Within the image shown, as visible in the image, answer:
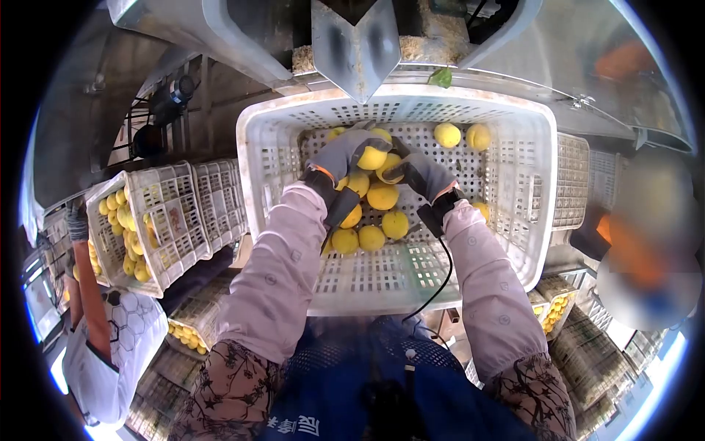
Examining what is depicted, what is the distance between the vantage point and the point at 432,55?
0.183 metres

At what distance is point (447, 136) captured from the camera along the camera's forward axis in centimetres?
47.7

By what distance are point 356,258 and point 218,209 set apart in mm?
589

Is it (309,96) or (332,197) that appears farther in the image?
(332,197)

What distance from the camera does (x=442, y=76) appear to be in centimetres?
21.1

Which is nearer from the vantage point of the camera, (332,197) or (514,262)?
(332,197)

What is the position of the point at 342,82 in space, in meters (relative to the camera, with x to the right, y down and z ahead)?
(-0.021, -0.142, 0.189)

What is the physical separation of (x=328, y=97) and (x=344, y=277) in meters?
0.349

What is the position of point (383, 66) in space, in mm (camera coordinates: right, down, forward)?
(20, -155, 178)

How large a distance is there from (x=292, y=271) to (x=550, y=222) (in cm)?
44.6

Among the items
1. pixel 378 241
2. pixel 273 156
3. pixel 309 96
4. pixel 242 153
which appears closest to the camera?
pixel 309 96

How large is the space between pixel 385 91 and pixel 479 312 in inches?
12.70

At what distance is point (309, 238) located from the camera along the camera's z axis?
0.303 metres

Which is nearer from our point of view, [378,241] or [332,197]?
[332,197]

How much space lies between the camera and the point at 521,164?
38.2cm

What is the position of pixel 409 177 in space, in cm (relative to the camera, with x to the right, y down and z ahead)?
(9.2, -9.7, 43.3)

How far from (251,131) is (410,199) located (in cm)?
42.1

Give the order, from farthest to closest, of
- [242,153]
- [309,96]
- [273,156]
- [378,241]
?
[378,241], [273,156], [242,153], [309,96]

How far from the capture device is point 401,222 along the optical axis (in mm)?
539

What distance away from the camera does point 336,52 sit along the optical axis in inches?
6.88

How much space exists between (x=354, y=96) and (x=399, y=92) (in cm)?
9.7

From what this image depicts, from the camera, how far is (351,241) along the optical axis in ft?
1.794

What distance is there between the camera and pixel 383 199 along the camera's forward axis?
519 mm
